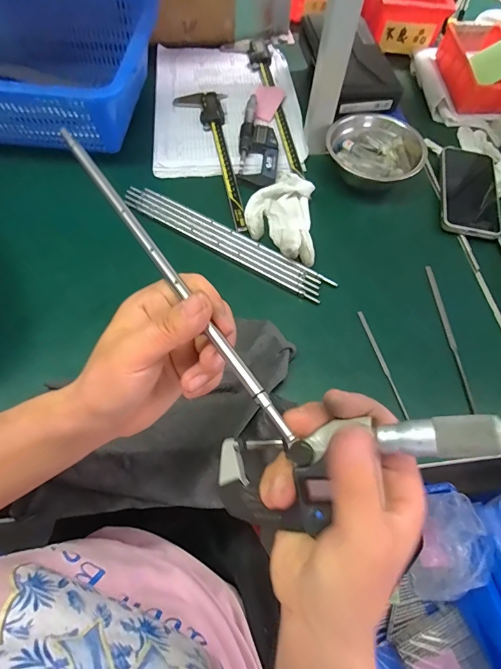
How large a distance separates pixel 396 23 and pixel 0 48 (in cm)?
61.5

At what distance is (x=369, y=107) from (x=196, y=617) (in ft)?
2.039

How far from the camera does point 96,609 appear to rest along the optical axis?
0.229 m

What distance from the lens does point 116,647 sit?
208 millimetres

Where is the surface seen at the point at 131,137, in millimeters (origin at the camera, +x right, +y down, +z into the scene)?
(-174, -289, 555)

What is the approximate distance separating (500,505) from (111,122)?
929mm

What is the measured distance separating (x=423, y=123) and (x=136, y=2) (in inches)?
18.23

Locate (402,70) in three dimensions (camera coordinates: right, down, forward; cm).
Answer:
(25.9, -45.1, 64.4)

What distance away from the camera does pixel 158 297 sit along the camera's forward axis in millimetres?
218

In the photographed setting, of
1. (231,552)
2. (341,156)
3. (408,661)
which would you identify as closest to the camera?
(231,552)

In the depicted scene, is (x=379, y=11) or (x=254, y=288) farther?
(x=379, y=11)

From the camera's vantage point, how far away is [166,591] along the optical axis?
31.7cm

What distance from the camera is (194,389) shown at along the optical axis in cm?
21.9

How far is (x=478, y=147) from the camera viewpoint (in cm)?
55.2

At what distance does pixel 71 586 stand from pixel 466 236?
53.6 cm

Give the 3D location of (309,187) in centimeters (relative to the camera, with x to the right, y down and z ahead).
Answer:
(7.5, -18.7, 48.1)

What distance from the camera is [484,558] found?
2.184 ft

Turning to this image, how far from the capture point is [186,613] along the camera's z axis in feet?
1.009

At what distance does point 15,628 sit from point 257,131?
0.571 metres

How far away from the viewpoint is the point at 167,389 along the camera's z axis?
24.4 cm

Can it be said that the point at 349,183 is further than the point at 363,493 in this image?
Yes

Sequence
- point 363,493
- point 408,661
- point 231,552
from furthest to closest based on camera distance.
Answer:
point 408,661, point 231,552, point 363,493
